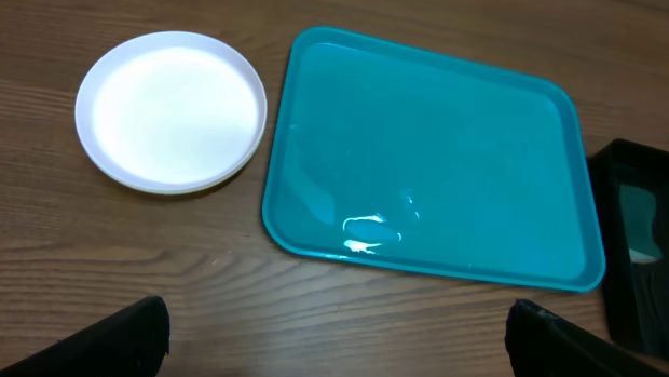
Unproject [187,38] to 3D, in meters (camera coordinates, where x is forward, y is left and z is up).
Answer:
(0.392, 0.165, 0.168)

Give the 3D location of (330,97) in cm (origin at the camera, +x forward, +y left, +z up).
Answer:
(43.8, 0.5, 11.3)

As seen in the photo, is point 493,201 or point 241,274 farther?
point 493,201

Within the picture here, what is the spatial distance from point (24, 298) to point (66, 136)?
0.16 metres

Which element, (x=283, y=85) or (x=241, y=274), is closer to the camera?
(x=241, y=274)

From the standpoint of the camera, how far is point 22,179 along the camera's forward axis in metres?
0.33

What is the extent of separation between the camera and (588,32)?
0.60m

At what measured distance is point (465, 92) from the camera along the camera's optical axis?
489 mm

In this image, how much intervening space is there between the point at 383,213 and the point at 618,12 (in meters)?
0.64

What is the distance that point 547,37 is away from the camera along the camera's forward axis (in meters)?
0.57

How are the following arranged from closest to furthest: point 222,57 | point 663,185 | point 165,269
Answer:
point 165,269 < point 222,57 < point 663,185

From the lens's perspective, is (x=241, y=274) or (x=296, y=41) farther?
(x=296, y=41)

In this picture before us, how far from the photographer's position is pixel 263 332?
329mm

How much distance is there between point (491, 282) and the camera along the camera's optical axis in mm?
390

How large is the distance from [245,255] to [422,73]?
0.34 metres

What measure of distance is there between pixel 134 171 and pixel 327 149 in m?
0.20

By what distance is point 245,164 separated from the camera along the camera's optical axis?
38.6cm

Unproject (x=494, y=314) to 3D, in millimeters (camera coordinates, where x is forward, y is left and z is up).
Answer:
(380, -177, -139)

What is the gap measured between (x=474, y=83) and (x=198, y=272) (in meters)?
0.43

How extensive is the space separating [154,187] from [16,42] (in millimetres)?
240

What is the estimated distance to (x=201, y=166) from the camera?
36.5cm

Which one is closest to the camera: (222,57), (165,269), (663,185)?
(165,269)

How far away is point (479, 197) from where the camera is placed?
431 millimetres
